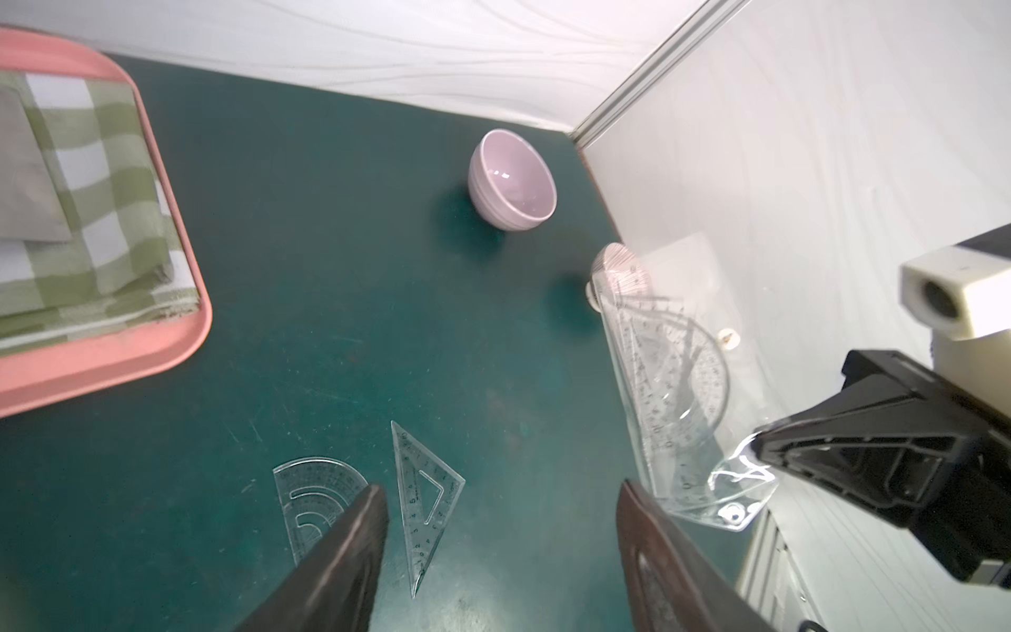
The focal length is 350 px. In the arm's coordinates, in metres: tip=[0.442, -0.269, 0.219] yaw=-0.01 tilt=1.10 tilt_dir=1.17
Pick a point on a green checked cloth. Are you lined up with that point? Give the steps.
Green checked cloth: pixel (92, 181)
Where the gripper would land, going straight down: (318, 509)
Error right in the image ≈ -0.172 m
Error up in the image ≈ 0.164 m
Image right, in the arm's axes = (cos(yaw), sin(yaw)) = (cos(-0.01), sin(-0.01)) = (1.000, -0.010)
Image up, in the arm's axes = (-sin(yaw), cos(yaw)) = (0.010, 1.000)
Move = error right × image right + error up × image up = -0.172 × (1.000, -0.010) + 0.164 × (0.010, 1.000) = (-0.170, 0.166) m
Goal = tip + move = (0.442, -0.269) + (-0.170, 0.166) = (0.272, -0.103) m
Distance to move = √((-0.170)² + 0.166²) = 0.238 m
Lined up (within 0.02 m)? 0.238 ≥ 0.02, so no
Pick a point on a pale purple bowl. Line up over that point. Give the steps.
Pale purple bowl: pixel (512, 183)
Where the gripper would land, going straight down: (318, 509)
Error right in the image ≈ 0.144 m
Error up in the image ≈ 0.341 m
Image right, in the arm's axes = (cos(yaw), sin(yaw)) = (cos(-0.01), sin(-0.01)) = (1.000, -0.010)
Image up, in the arm's axes = (-sin(yaw), cos(yaw)) = (0.010, 1.000)
Move = error right × image right + error up × image up = 0.144 × (1.000, -0.010) + 0.341 × (0.010, 1.000) = (0.147, 0.340) m
Goal = tip + move = (0.442, -0.269) + (0.147, 0.340) = (0.589, 0.071) m
Distance to move = √(0.147² + 0.340²) = 0.370 m
Lined up before moving (within 0.02 m)? 0.370 ≥ 0.02, so no
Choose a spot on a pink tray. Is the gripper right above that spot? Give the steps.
Pink tray: pixel (181, 349)
Where the gripper would land, going straight down: (318, 509)
Error right in the image ≈ -0.101 m
Error up in the image ≈ 0.081 m
Image right, in the arm's axes = (cos(yaw), sin(yaw)) = (cos(-0.01), sin(-0.01)) = (1.000, -0.010)
Image up, in the arm's axes = (-sin(yaw), cos(yaw)) = (0.010, 1.000)
Move = error right × image right + error up × image up = -0.101 × (1.000, -0.010) + 0.081 × (0.010, 1.000) = (-0.100, 0.082) m
Goal = tip + move = (0.442, -0.269) + (-0.100, 0.082) = (0.342, -0.187) m
Distance to move = √((-0.100)² + 0.082²) = 0.129 m
Lined up (within 0.02 m)? 0.129 ≥ 0.02, so no
